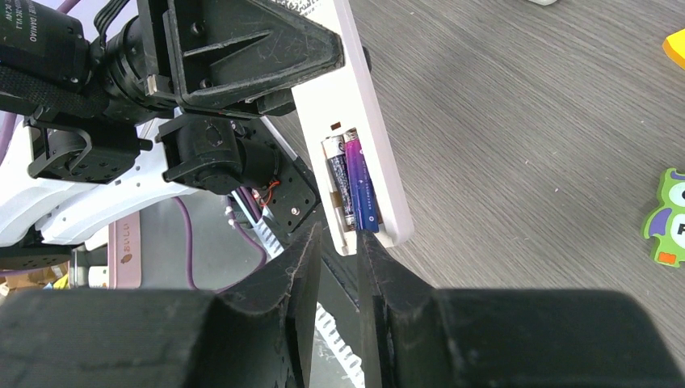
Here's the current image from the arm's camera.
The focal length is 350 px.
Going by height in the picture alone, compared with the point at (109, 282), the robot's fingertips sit higher.
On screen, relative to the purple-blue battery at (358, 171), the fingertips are lower.
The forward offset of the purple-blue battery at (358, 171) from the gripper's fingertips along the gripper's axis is 2.5 centimeters.
